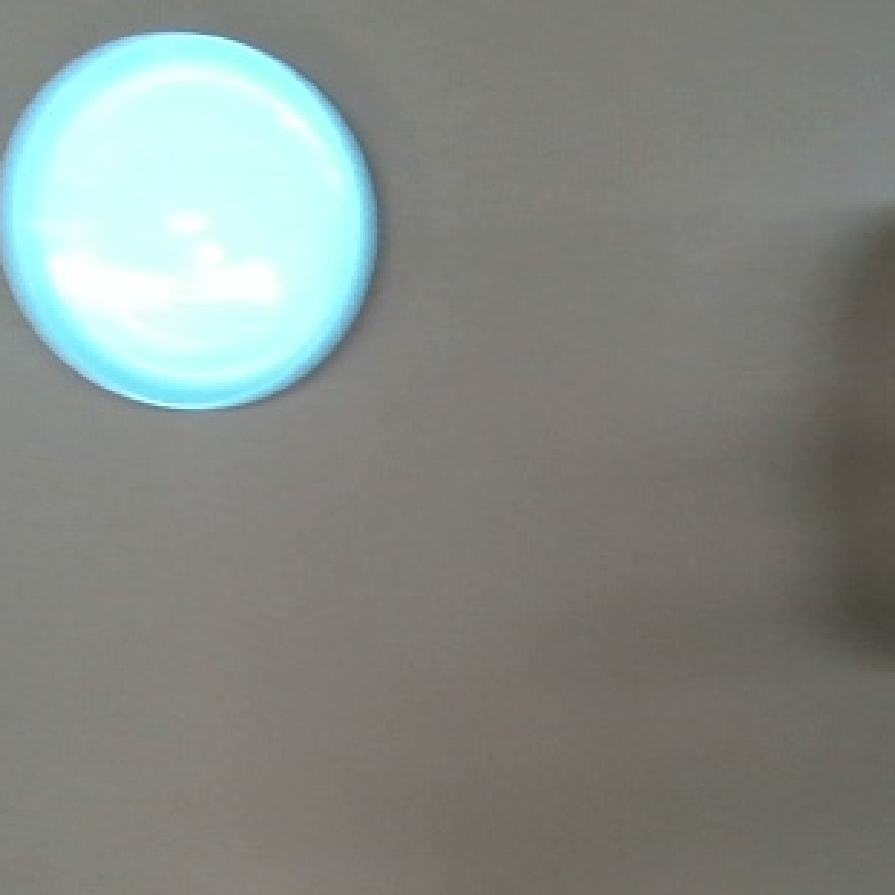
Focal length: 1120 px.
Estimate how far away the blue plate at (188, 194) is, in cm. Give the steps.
Real size ≈ 18.6 cm
Opposite edges: (187, 33), (187, 407)
Size in pixels = 407 − 33 = 374 px
Depth = focal length × real size / size in pixels = 1120 × 18.6 / 374 = 55.7 cm
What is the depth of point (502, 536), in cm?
62.0
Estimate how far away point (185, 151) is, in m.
0.571
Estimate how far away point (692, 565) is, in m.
0.626
